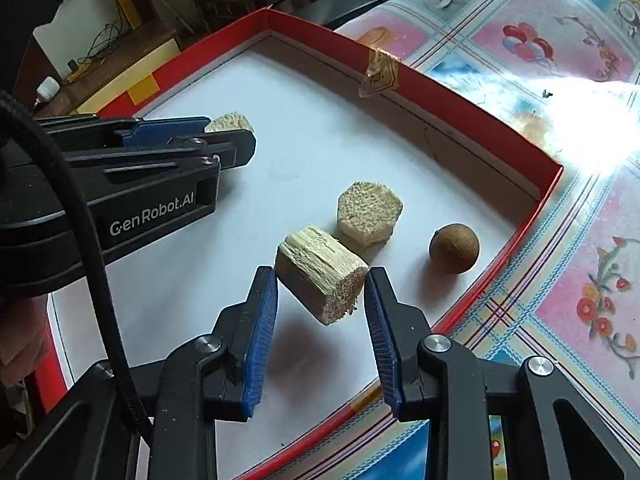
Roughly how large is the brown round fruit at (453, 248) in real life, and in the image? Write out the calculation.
Physical size ≈ 2.1 cm
Edge pixels: (445, 271), (464, 224)
Size in the image = √((464 - 445)² + (271 - 224)²) = 51 px
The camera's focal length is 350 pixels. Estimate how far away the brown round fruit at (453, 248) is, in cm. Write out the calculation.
Distance from the camera = focal length · physical size / size in the image = 350 · 2.1 / 51 = 14.4 cm
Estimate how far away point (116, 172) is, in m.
0.09
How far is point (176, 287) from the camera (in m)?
0.16
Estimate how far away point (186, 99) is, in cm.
25.3
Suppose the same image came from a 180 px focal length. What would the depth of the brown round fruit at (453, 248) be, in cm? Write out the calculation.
Distance from the camera = focal length · physical size / size in the image = 180 · 2.1 / 51 = 7.4 cm
